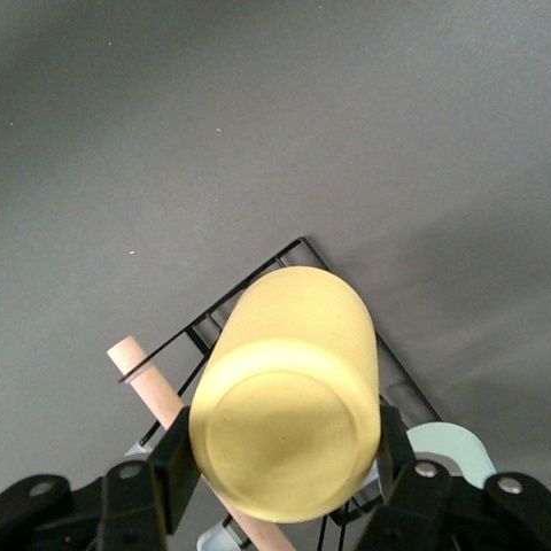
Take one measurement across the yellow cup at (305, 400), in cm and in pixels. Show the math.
True size: about 5.4 cm
Edges: (210, 359), (379, 432)
Apparent size = sqrt((379 - 210)^2 + (432 - 359)^2) = 184 px
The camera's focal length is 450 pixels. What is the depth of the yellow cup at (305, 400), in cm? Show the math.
Distance from the camera = focal length * true size / apparent size = 450 * 5.4 / 184 = 13.2 cm
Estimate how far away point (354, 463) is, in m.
0.130
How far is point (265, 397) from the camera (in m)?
0.126
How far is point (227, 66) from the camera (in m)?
0.342
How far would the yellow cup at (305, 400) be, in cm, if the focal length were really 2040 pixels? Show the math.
Distance from the camera = focal length * true size / apparent size = 2040 * 5.4 / 184 = 59.9 cm
